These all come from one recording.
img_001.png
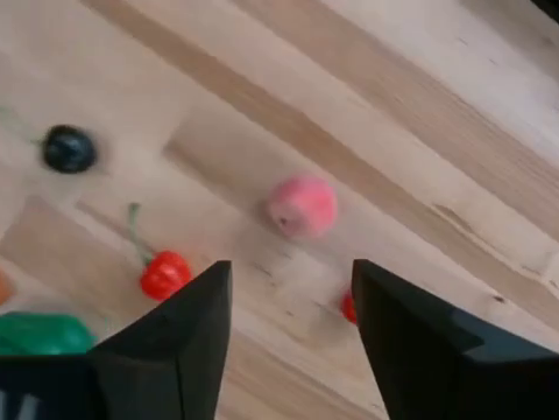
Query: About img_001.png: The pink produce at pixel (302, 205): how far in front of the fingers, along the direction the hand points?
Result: Around 0.094 metres.
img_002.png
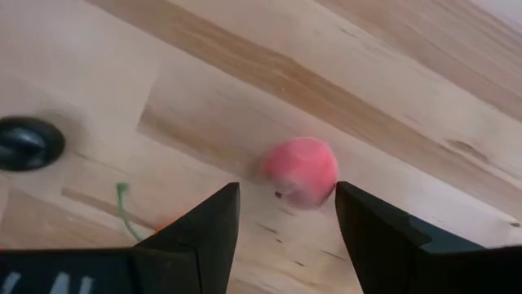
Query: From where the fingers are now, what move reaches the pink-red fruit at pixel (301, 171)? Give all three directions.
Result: 0.006 metres right / 0.002 metres up / 0.016 metres forward.
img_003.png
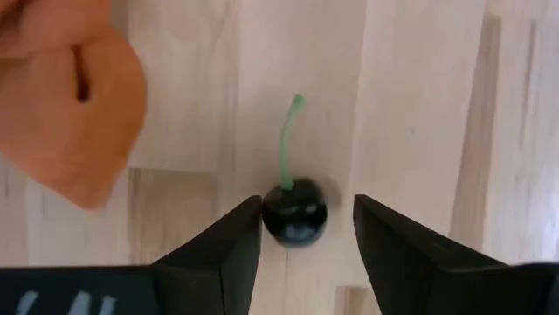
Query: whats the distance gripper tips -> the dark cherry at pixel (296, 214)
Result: Around 0.014 metres.
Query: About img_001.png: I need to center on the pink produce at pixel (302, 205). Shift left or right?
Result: Right.
